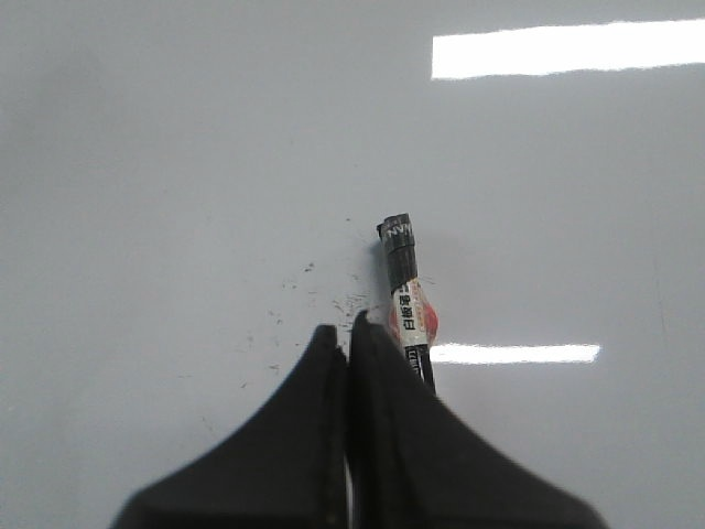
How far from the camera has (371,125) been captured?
37.4cm

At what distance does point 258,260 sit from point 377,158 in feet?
0.348

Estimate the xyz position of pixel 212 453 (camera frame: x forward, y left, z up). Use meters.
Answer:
(0.069, 0.018, -0.027)

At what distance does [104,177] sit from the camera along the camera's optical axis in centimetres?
37.3

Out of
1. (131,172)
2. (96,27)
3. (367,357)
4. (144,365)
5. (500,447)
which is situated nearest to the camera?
(367,357)

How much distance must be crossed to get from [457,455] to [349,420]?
1.75 inches

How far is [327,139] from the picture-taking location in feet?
1.225

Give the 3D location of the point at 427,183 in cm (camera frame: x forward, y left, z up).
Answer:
(36.3, -5.0, 3.8)

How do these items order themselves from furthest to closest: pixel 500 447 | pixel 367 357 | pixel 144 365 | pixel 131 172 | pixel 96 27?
1. pixel 96 27
2. pixel 131 172
3. pixel 144 365
4. pixel 500 447
5. pixel 367 357

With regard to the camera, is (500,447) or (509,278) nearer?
(500,447)

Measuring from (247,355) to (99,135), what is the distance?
18.8 cm

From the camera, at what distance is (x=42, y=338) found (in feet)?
1.138

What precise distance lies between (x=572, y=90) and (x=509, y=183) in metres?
0.081

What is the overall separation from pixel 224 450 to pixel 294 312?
277 millimetres

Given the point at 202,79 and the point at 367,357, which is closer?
the point at 367,357

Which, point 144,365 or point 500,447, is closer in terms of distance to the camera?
point 500,447

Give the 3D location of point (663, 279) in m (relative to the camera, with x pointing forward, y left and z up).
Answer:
(0.341, -0.194, -0.025)

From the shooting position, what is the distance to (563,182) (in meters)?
0.359

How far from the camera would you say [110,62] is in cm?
39.4

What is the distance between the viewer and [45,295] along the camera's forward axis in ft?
1.161

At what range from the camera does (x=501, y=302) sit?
0.341 meters

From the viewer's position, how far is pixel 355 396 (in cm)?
11.0

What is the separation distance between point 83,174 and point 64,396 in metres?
0.146
